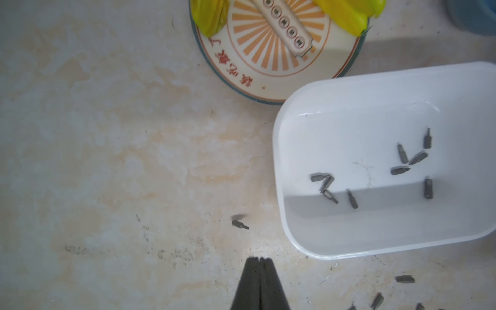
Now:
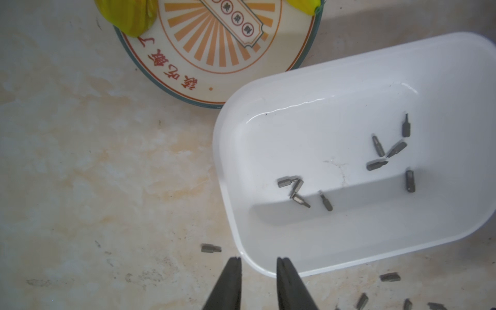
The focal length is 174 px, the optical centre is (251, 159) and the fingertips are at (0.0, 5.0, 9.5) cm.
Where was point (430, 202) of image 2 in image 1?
[444, 209]
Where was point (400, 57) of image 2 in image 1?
[427, 78]
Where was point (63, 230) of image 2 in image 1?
[109, 202]
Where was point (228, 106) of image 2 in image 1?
[288, 102]
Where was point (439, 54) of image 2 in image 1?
[461, 79]
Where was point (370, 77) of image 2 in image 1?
[400, 93]
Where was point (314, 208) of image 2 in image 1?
[341, 204]
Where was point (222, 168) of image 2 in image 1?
[279, 157]
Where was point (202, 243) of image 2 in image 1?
[234, 227]
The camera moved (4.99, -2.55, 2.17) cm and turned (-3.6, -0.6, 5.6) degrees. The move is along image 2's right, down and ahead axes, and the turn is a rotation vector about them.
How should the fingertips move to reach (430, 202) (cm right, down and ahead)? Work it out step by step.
Same point in image 1: (444, 209)
Lens distortion: small, but non-square pixels can throw off triangulation
Estimated depth ≈ 18.6 cm
Right of the camera ≈ 19.2 cm
Down from the camera ≈ 4.3 cm
From the fingertips = (right, down, depth) - fingertips = (19.2, 4.3, 18.6) - (0.0, 5.0, 9.5) = (19.2, -0.7, 9.1) cm
Between the fingers? no
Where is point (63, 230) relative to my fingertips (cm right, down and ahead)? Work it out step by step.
Same point in image 1: (109, 202)
Lens distortion: small
With the camera's turn undone = (109, 202) rotated by (3.6, 0.6, -5.6) degrees = (118, 203)
Shift in x = 118 - 63 = 55 px
Pixels from centre = 118 - 251 = -133 px
Depth = (focal length × move right - pixels from centre × move ahead) / shift = (174 × 4.99 - (-133) × 2.17) / 55 = (868.26 - (-288.61)) / 55 = 1156.87 / 55 = 21.0 cm
Right of the camera ≈ -22.8 cm
Down from the camera ≈ 8.0 cm
From the fingertips = (right, down, depth) - fingertips = (-22.8, 8.0, 21.0) - (0.0, 5.0, 9.5) = (-22.8, 3.0, 11.5) cm
Between the fingers? no
